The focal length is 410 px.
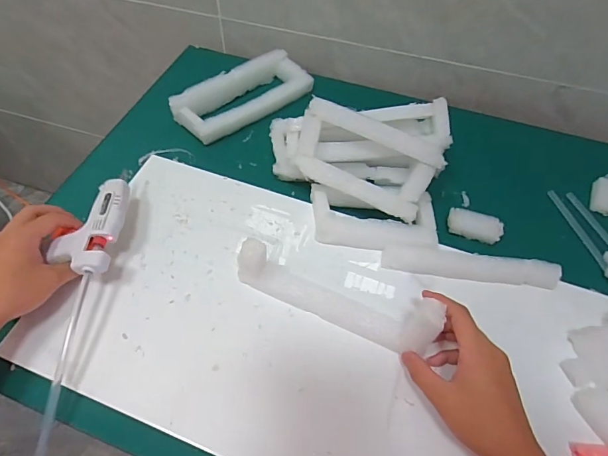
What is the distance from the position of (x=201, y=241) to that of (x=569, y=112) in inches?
21.96

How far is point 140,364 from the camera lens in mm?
410

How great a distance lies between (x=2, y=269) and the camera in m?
0.380

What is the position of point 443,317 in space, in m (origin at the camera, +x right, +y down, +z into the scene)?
(0.124, 0.080, 0.369)

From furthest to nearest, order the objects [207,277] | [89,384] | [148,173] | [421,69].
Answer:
[421,69] > [148,173] > [207,277] > [89,384]

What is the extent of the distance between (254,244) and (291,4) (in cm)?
46.1

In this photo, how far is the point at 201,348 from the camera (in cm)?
42.2

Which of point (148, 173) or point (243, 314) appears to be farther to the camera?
point (148, 173)

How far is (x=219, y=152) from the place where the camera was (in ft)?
1.902

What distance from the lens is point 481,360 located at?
350mm

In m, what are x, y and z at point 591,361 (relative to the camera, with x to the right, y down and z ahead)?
(0.282, 0.132, 0.413)

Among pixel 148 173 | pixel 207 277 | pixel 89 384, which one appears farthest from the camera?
pixel 148 173

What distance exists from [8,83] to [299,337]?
1.017m

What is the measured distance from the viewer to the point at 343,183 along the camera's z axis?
19.12 inches

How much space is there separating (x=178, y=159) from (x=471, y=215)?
390mm

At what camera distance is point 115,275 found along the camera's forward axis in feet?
1.478

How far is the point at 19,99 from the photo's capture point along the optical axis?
99.7 cm

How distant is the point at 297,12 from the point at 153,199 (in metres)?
0.398

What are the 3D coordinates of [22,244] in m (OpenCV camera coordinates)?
(-0.282, 0.017, 0.397)

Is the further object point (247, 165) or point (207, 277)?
point (247, 165)

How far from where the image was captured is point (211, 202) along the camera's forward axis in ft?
1.704

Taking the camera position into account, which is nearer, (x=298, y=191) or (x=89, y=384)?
(x=89, y=384)

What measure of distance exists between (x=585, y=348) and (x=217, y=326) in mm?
374
